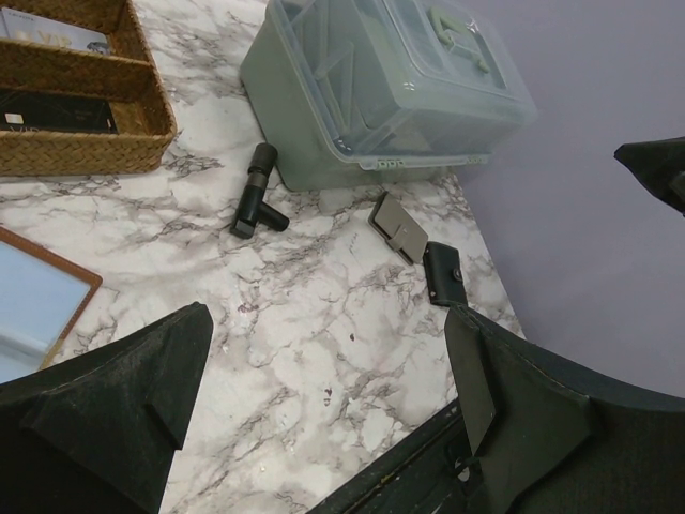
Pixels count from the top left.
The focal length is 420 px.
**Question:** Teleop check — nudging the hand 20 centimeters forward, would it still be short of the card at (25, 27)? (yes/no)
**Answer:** Yes.

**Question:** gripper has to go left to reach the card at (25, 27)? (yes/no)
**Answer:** Yes.

